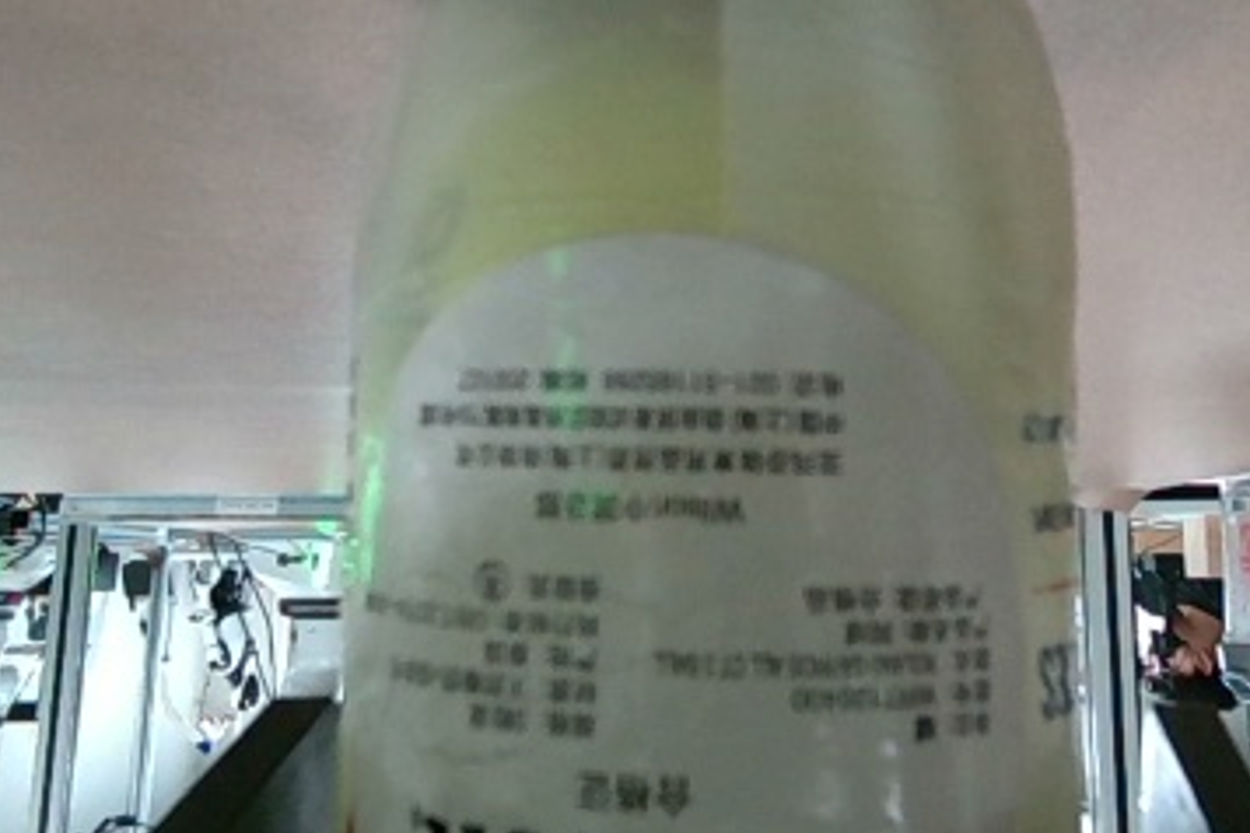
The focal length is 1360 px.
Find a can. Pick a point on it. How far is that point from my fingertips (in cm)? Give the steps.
Where the fingertips would meet: at (745, 780), depth ≈ 16.4 cm
Can: at (719, 572), depth ≈ 10.6 cm
Ahead = object depth - fingertip depth = 10.6 - 16.4 = -5.8 cm
Right of the fingertips ≈ 0.2 cm
Down from the fingertips ≈ -3.8 cm
Total distance = sqrt(ahead^2 + right^2 + down^2) = sqrt((-5.8)^2 + 0.2^2 + (-3.8)^2) = 6.9 cm
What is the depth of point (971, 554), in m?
0.114
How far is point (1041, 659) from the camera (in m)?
0.118
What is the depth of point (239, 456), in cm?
79.9
